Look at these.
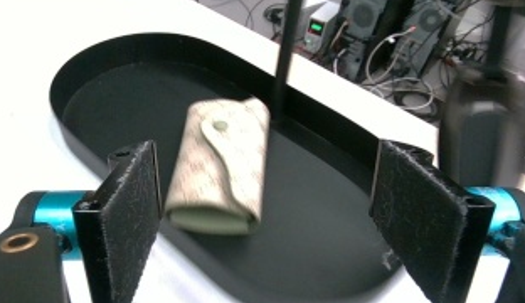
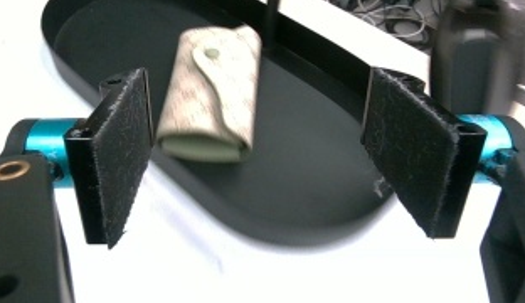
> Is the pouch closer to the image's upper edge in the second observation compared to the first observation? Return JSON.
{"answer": "yes"}
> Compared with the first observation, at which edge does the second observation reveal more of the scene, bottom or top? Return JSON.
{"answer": "bottom"}
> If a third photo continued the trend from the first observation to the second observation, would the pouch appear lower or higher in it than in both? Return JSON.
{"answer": "higher"}
